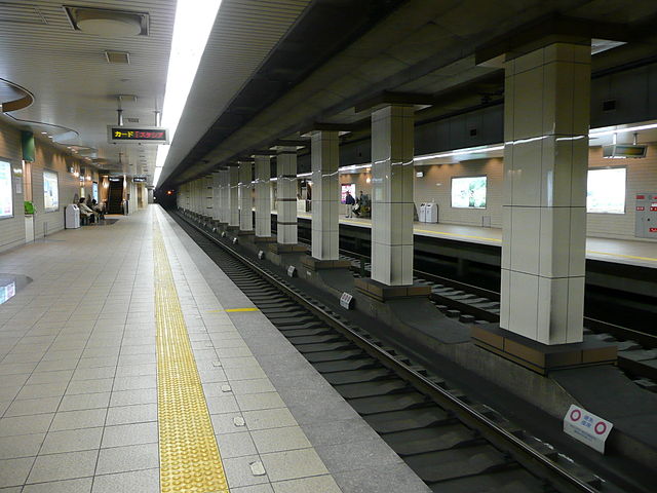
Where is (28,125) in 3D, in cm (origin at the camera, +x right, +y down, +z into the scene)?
(-855, -343, 1504)

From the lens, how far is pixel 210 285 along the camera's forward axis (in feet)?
33.3

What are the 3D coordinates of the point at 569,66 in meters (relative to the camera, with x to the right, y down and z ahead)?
(2.07, -1.55, 4.53)

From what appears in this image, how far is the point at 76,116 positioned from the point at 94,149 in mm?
9312

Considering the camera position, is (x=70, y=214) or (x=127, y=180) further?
(x=127, y=180)

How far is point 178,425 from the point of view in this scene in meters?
3.78

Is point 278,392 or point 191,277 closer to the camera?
point 278,392

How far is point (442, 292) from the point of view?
424 inches

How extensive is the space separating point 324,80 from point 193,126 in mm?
6452

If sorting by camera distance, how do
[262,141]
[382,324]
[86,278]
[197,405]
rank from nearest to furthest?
[197,405] < [382,324] < [86,278] < [262,141]

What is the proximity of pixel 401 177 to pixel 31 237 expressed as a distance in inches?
576

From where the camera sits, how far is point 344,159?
57.3 feet

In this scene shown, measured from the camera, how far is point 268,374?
5.04 metres

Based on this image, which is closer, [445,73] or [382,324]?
[445,73]

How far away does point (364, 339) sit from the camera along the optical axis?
6.51 metres

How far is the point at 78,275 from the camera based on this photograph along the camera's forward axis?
10797mm

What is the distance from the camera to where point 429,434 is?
14.0 feet

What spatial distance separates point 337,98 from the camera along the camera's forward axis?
8602 mm

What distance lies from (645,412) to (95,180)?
38.5m

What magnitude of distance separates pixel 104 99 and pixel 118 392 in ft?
26.1

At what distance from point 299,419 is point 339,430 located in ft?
1.20

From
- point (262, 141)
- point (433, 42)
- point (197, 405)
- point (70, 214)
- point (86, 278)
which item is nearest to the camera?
point (197, 405)

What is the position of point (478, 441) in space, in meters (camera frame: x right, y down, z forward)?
(1.15, 1.49, 4.04)
